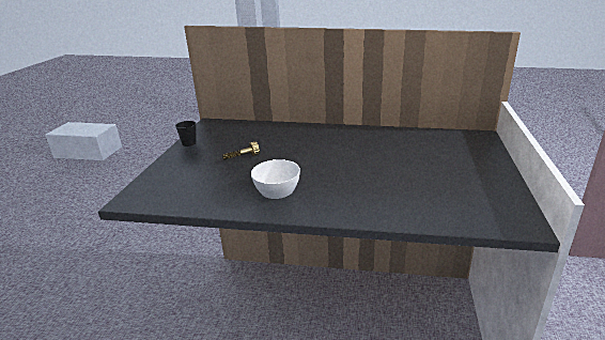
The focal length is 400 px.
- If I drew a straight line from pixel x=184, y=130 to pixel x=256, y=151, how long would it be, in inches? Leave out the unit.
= 11.0
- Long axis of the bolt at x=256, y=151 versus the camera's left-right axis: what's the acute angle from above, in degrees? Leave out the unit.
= 30
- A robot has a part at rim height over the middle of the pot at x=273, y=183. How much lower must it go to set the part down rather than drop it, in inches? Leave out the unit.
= 2.4
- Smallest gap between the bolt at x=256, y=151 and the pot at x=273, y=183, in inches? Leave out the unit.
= 6.2
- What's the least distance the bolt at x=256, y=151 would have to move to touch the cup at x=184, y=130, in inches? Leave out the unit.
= 7.5
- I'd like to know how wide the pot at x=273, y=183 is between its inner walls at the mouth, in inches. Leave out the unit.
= 5.4
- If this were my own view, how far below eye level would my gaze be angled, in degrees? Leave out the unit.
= 30
